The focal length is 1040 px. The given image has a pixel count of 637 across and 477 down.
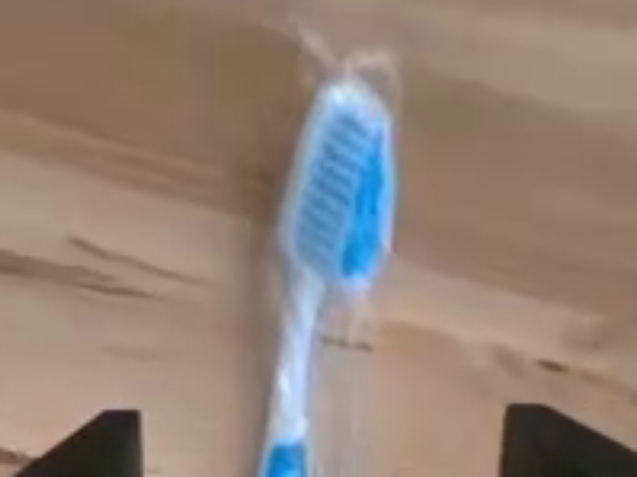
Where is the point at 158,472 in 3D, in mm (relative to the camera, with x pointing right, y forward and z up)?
(-29, 188, -43)

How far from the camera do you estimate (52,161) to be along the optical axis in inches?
6.61

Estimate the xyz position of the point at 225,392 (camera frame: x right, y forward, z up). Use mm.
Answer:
(-17, 184, -27)

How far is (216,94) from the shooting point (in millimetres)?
167

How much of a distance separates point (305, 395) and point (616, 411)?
5.7 cm

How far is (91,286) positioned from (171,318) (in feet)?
0.048

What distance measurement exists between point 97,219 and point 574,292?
0.083 meters

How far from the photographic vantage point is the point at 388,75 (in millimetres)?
169

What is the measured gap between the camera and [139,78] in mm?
165

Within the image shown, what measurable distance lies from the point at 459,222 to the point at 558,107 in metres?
0.025

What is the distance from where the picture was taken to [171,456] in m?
0.187

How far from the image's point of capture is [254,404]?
0.610 ft

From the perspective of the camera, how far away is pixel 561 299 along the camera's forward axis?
7.27 inches

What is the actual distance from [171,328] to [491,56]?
0.070m

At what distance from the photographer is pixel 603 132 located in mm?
176

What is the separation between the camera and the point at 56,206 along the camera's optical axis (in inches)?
6.71

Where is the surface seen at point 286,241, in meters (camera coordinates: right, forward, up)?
(-0.006, 0.176, -0.001)

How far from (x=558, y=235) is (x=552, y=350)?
0.021m
